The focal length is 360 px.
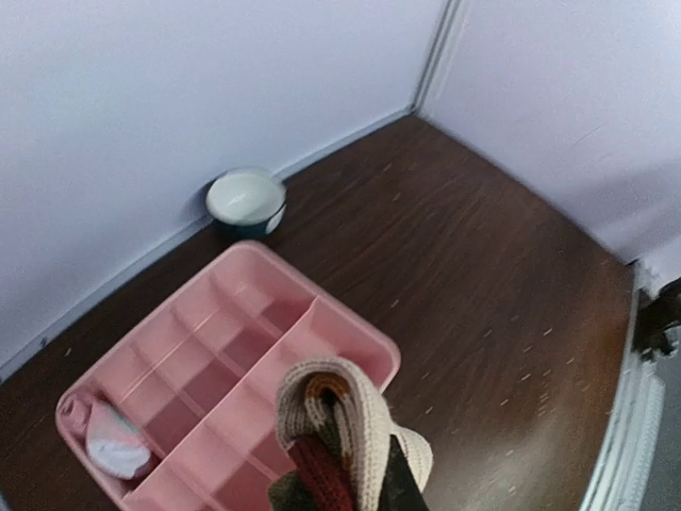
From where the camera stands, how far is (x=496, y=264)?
0.604m

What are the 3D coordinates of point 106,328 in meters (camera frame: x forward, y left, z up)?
(0.404, 0.328, -0.084)

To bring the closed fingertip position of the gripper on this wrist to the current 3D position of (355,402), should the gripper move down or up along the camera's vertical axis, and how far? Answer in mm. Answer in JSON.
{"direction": "up", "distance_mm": 23}

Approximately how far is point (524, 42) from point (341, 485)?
0.894m

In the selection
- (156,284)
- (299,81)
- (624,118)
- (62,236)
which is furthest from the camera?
(624,118)

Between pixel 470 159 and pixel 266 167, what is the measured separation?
48.2cm

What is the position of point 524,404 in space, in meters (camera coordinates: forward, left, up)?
(0.453, -0.253, -0.200)

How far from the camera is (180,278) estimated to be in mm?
473

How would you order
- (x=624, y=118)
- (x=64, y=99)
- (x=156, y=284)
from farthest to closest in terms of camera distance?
(x=624, y=118) → (x=156, y=284) → (x=64, y=99)

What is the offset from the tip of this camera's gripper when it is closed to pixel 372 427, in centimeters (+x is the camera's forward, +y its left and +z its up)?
(-2.1, -0.4, 1.8)

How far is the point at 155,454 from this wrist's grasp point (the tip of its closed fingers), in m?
0.311

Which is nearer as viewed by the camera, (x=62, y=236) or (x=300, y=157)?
(x=62, y=236)

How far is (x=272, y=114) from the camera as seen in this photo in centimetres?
53.1

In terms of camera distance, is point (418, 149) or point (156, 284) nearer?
point (156, 284)

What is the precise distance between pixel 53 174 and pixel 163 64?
0.567ft

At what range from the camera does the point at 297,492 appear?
0.217 feet

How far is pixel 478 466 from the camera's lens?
390 millimetres

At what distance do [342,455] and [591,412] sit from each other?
1.918 ft

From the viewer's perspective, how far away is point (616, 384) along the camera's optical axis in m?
0.498

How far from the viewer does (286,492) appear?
0.065 meters

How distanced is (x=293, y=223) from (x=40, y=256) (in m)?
0.379

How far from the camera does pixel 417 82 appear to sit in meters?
0.848

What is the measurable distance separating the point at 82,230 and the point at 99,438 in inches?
10.17

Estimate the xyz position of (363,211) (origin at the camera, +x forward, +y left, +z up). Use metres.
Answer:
(0.615, -0.024, 0.094)

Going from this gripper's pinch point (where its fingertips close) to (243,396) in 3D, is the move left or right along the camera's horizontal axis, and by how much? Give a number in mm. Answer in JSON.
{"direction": "left", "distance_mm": 123}

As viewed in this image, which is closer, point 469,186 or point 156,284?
point 156,284

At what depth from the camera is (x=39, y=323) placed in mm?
366
